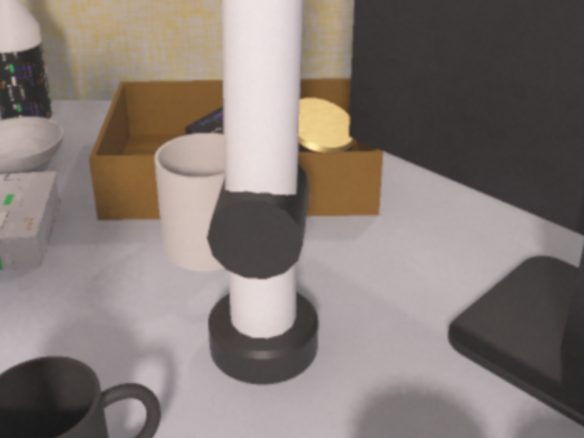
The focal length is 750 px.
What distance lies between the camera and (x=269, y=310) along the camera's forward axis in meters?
0.587

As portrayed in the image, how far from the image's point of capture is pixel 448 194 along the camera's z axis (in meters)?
0.846

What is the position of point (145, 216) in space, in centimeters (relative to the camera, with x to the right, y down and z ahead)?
(-15.6, -0.2, 80.1)

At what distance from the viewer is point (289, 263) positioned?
54.5 centimetres

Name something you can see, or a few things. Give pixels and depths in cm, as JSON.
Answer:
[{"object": "bottle", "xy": [15, 55], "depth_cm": 90.1}, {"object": "monitor", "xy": [535, 17], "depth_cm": 55.1}]

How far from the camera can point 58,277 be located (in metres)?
0.720

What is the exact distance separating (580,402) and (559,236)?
9.39 inches

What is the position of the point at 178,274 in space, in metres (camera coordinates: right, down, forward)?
(-0.108, 0.053, 0.724)

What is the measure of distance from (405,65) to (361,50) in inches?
1.97

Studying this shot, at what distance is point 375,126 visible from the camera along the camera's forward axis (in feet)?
2.327

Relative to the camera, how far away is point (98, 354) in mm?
635

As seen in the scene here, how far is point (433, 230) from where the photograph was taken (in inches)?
31.00

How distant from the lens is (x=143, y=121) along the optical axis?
95.2cm
